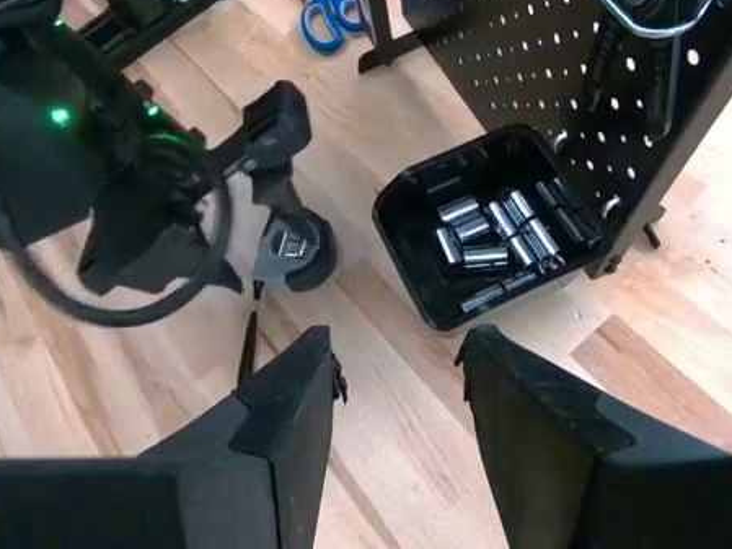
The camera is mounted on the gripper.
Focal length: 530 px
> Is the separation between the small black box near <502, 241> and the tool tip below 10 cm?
No
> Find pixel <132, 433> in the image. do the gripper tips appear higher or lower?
Higher
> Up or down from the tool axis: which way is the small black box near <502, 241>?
Down
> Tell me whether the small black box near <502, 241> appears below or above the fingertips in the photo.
Above
